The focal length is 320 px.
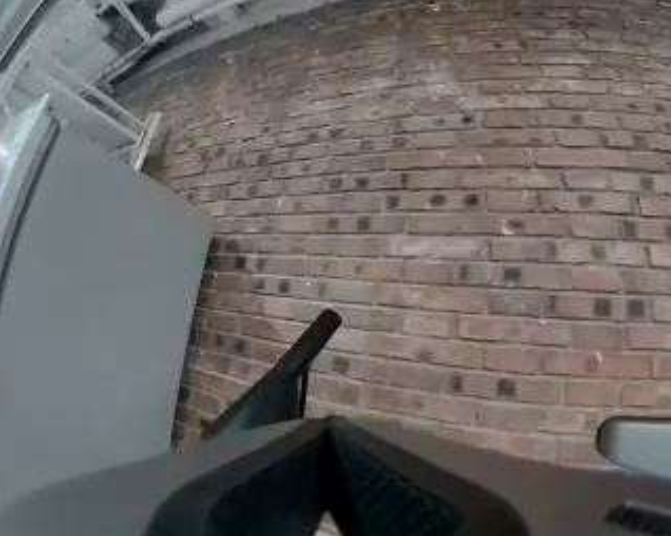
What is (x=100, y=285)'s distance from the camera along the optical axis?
1.833 feet

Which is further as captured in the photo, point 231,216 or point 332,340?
point 231,216

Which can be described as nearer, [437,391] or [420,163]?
[437,391]

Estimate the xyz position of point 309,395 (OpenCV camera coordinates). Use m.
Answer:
(-0.060, 0.300, 0.715)

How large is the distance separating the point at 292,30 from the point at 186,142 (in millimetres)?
642

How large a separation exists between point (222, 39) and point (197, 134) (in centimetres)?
63.0

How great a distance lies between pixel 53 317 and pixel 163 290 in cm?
27.3

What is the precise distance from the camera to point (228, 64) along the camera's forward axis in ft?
3.99

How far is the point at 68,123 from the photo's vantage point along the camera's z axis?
1.514 ft

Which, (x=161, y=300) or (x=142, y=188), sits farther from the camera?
(x=161, y=300)

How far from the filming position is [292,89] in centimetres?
102.0

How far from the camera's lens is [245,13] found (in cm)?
133.4

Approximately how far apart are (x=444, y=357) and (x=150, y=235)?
711 millimetres

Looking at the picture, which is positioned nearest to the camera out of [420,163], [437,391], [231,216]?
[437,391]

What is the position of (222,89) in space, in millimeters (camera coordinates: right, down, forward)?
(-462, -742, 1170)

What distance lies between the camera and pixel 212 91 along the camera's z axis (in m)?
1.20

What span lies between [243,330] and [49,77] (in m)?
1.10

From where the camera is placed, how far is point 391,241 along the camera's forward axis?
0.75 m

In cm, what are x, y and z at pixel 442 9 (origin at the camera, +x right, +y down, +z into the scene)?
(37.9, -89.7, 90.4)

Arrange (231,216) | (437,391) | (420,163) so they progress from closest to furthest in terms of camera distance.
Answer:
(437,391), (420,163), (231,216)

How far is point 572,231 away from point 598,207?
89 millimetres

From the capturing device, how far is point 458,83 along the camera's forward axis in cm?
80.3

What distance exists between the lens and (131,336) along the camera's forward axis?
63.1 centimetres
